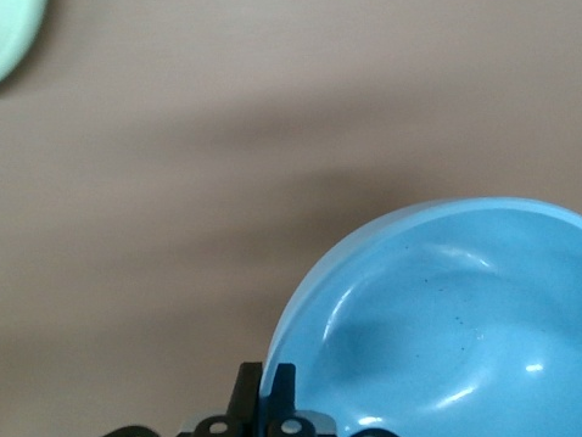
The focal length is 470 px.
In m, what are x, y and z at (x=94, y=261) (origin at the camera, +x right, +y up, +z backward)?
(-0.148, -0.032, -0.356)

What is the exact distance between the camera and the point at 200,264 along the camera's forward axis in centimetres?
36.0

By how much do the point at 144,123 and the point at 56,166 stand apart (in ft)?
0.23

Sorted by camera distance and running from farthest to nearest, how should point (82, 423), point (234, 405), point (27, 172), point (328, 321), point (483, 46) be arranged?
point (82, 423) > point (27, 172) > point (483, 46) > point (328, 321) > point (234, 405)

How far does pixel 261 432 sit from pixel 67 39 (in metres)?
0.28

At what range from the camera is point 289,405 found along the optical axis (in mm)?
134

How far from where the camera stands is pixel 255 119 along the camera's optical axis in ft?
1.07

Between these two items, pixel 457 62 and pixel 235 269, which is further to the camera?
pixel 235 269

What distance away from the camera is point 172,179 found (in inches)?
13.29

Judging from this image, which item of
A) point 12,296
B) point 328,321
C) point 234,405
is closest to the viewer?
point 234,405

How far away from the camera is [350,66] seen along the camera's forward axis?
0.32 metres

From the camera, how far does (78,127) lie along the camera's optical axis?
32.4cm

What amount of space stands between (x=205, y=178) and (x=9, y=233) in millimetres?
153

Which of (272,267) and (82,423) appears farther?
(82,423)

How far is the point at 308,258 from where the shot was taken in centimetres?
36.1

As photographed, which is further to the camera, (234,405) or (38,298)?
(38,298)

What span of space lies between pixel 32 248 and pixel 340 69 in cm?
26.1

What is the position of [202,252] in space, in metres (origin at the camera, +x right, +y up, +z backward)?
(-0.066, -0.026, -0.356)

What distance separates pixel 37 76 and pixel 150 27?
84 mm

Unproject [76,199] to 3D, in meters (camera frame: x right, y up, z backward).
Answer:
(-0.155, 0.014, -0.341)

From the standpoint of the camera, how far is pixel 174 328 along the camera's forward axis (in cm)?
37.8

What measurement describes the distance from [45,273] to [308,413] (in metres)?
0.29

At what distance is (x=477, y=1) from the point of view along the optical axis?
30.2cm
